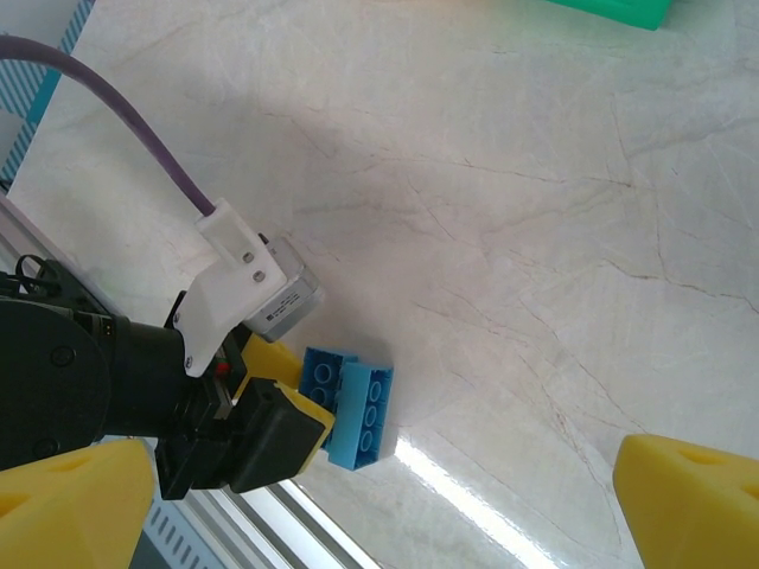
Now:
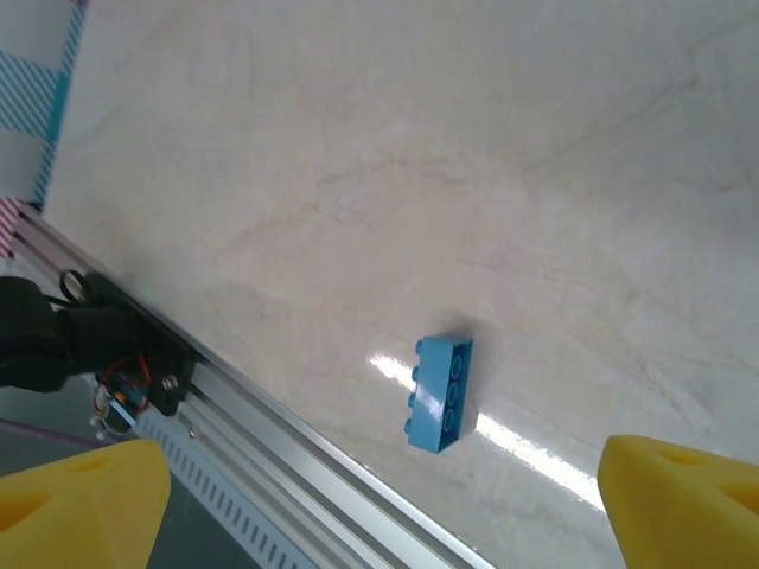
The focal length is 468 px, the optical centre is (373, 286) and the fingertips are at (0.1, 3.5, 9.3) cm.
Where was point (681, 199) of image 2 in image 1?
[610, 280]
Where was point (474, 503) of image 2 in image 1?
[399, 532]
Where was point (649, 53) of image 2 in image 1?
[598, 152]
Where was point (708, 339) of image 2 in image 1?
[619, 404]
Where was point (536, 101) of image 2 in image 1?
[501, 174]
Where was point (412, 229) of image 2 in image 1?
[376, 268]
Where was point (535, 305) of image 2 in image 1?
[476, 354]
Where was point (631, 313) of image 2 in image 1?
[557, 373]
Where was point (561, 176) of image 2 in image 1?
[514, 243]
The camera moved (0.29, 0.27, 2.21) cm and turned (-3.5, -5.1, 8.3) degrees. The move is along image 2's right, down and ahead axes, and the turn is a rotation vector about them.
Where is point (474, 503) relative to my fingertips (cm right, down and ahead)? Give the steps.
In image 1: (399, 532)
Lens distortion: small, but the point shifts too little to triangulate reliably
Depth ≈ 27.9 cm
Right of the camera ≈ 6.1 cm
Down from the camera ≈ 13.1 cm
Offset = (right, down, depth) − fingertips = (6.1, 13.1, 27.9) − (0.1, 3.5, 9.3) = (6.0, 9.6, 18.6) cm
Would the fingertips close on that exact spot? no
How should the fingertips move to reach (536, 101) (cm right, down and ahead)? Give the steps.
In image 1: (501, 174)
Lens distortion: small, but the point shifts too little to triangulate reliably
Depth ≈ 26.4 cm
Right of the camera = (x − centre x) × depth ÷ focal length = (536 − 373) × 26.4 ÷ 468 = 9.2 cm
Down from the camera = (y − centre y) × depth ÷ focal length = (101 − 286) × 26.4 ÷ 468 = -10.4 cm
Offset = (right, down, depth) − fingertips = (9.2, -10.4, 26.4) − (0.1, 3.5, 9.3) = (9.1, -13.9, 17.1) cm
Would the fingertips close on that exact spot? no
